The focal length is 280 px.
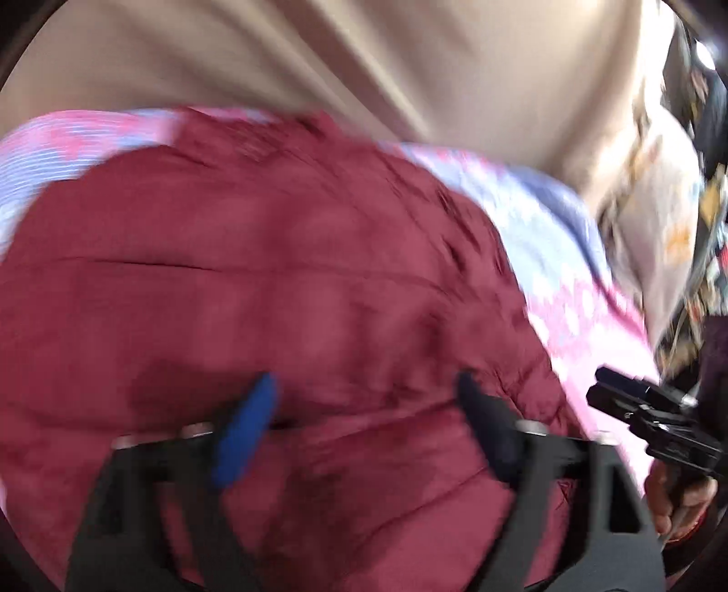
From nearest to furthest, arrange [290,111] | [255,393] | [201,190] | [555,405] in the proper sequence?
[255,393] < [201,190] < [555,405] < [290,111]

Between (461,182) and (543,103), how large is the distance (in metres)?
0.233

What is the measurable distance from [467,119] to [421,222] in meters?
0.274

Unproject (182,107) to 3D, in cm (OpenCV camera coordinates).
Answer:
(-21.0, -21.8, 21.3)

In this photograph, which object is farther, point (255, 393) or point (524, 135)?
point (524, 135)

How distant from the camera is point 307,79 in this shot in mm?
246

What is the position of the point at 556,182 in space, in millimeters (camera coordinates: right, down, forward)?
(412, -250, 467)

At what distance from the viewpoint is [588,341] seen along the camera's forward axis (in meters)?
0.369

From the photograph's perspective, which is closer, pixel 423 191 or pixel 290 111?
pixel 423 191

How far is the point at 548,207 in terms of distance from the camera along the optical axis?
17.68 inches

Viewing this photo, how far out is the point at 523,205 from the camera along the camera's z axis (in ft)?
1.540

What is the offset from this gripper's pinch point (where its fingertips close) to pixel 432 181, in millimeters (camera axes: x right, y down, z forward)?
(65, -149, 123)

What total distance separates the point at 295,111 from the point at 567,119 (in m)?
0.515

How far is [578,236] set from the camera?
0.424m

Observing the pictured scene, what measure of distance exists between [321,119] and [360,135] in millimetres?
92

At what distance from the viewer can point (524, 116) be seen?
35.5 centimetres

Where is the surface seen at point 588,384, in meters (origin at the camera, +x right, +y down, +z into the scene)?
(0.319, 0.123, 0.294)

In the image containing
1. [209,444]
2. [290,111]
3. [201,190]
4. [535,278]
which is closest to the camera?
[209,444]

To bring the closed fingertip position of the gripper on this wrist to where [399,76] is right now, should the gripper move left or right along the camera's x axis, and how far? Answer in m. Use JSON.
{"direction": "right", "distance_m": 0.042}

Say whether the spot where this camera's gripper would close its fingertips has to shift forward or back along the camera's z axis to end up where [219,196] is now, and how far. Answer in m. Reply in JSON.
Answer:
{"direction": "forward", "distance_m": 0.027}

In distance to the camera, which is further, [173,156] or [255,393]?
[173,156]

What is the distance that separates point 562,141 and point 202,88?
641mm

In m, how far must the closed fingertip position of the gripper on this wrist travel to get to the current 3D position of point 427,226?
0.137

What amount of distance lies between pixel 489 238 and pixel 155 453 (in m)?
0.293

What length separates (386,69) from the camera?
254 millimetres

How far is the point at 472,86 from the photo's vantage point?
29.2 centimetres

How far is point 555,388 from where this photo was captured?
0.196m
